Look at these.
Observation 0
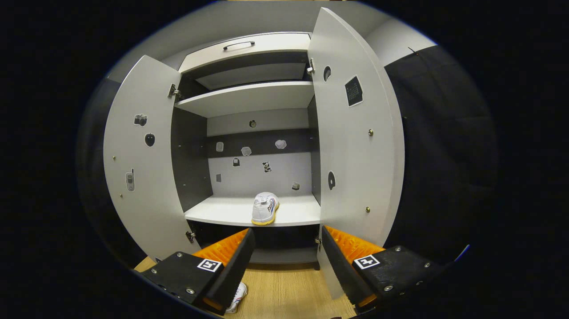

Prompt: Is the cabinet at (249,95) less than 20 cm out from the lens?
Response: No

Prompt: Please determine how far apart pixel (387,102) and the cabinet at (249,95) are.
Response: The estimated distance from the cabinet at (249,95) to pixel (387,102) is 45.3 cm.

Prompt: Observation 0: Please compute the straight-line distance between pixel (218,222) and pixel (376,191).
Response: The distance from pixel (218,222) to pixel (376,191) is 45.1 cm.

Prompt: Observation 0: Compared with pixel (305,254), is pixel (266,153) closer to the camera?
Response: No

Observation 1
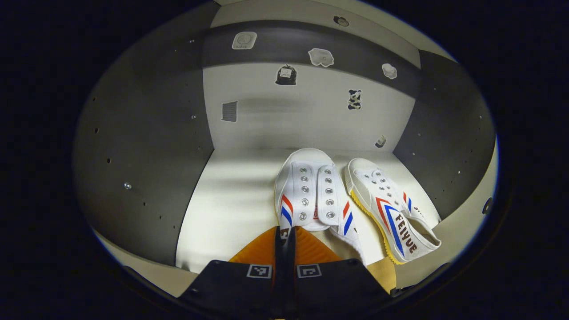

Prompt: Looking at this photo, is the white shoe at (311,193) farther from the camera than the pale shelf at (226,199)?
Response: No

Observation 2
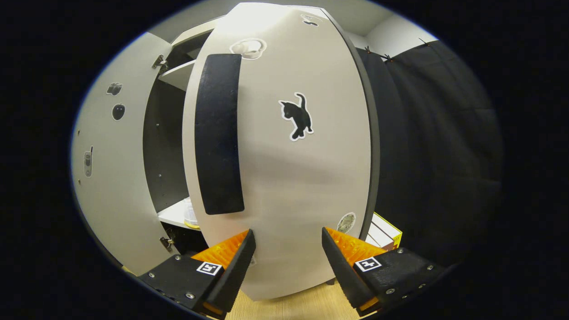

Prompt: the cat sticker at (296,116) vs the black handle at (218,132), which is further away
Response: Of the two, the cat sticker at (296,116) and the black handle at (218,132), the farther is the cat sticker.

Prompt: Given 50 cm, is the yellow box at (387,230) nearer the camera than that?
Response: Yes

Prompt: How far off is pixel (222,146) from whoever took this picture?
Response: Seen from the camera, pixel (222,146) lies at a depth of 10.8 cm.

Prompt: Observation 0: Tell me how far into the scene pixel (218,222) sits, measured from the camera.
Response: From the lens, pixel (218,222) is about 38.8 cm away.

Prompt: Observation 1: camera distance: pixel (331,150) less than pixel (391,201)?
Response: No

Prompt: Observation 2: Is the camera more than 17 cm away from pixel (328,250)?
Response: No

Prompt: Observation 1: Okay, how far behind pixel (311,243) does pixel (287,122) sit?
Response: The distance from the camera to pixel (287,122) exceeds that to pixel (311,243) by 18.2 cm.

